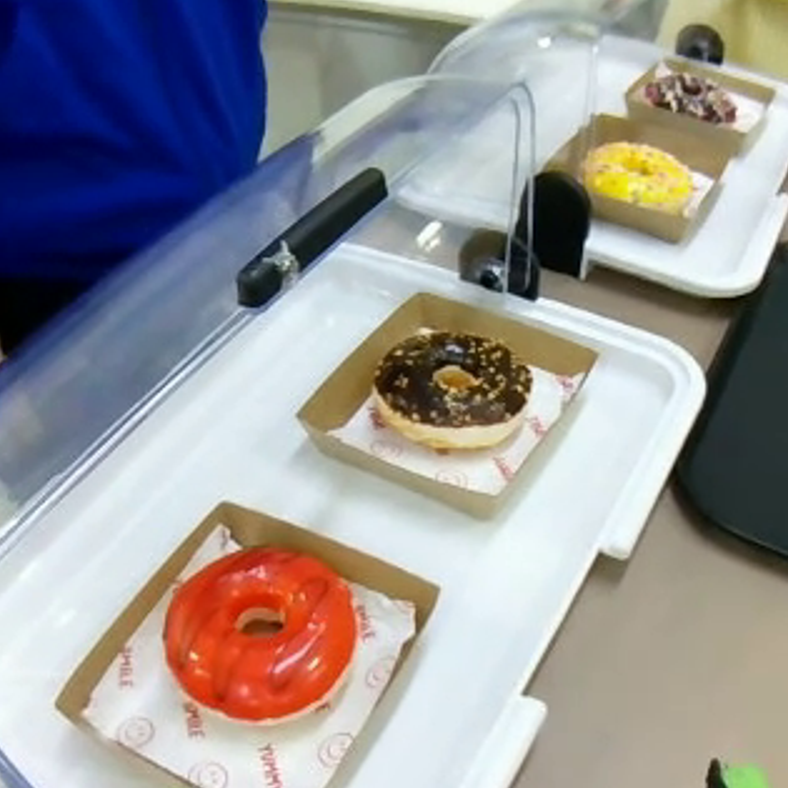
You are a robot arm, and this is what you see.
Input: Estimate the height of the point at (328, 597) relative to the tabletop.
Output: about 3.7cm
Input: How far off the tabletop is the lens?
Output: about 38.6cm
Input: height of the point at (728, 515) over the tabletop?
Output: about 0.0cm
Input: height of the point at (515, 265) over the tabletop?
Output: about 5.4cm
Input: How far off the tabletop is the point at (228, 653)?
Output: about 4.1cm
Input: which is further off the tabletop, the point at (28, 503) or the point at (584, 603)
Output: the point at (28, 503)
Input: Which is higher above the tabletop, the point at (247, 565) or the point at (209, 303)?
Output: the point at (209, 303)
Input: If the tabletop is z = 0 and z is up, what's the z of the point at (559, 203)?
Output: about 6.0cm
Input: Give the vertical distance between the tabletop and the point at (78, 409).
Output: about 19.2cm
